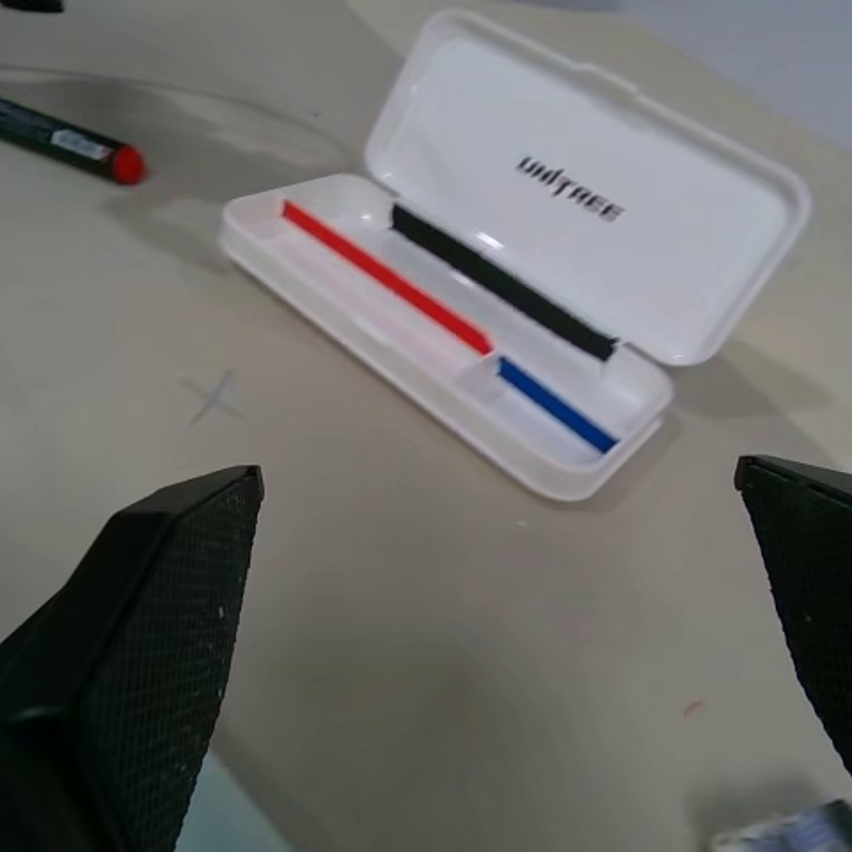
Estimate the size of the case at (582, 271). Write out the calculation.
Real size ≈ 18.8 cm
Opposite edges: (380, 116), (700, 361)
Apparent size = √((700 - 380)² + (361 - 116)²) = 403 px
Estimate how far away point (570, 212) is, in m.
0.295
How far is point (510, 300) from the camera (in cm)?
30.7
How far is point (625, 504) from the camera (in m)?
0.240
